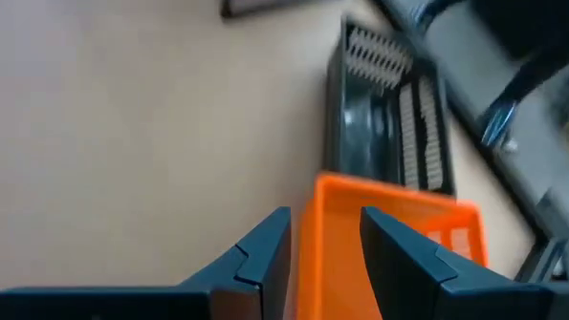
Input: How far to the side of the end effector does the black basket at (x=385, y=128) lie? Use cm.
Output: That's 6.6 cm right.
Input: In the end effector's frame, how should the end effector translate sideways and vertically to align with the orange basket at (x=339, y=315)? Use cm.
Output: Go 1.3 cm right and 13.0 cm down.
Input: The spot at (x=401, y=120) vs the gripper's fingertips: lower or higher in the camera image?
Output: The spot at (x=401, y=120) is higher in the camera image.
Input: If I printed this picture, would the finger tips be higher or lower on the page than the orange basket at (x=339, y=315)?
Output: In the picture, the finger tips appear higher than the orange basket at (x=339, y=315).
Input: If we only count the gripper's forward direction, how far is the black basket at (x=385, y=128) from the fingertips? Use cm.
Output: Close to 20.8 cm.
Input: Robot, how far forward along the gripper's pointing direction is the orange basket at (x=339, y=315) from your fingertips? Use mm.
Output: Looks like 88 mm.
